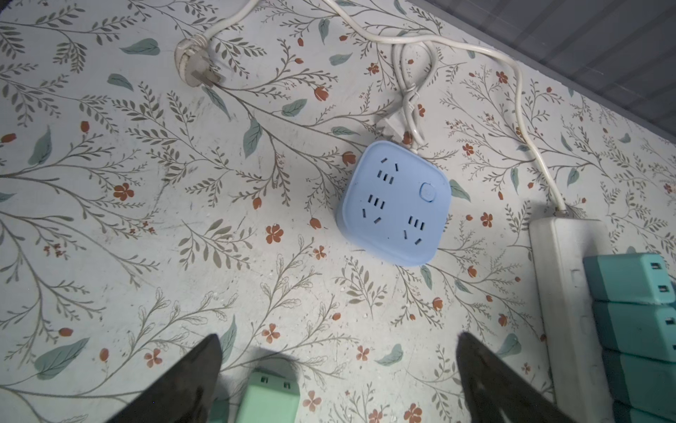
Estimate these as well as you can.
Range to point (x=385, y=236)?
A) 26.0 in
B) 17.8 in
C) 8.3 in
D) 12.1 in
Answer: C) 8.3 in
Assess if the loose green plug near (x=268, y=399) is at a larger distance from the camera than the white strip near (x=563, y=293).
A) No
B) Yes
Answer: A) No
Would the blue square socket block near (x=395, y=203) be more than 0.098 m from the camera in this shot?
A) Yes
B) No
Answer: A) Yes
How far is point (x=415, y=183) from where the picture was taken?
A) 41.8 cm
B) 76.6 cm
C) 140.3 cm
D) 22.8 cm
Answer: D) 22.8 cm
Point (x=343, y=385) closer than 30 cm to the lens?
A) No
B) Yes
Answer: B) Yes
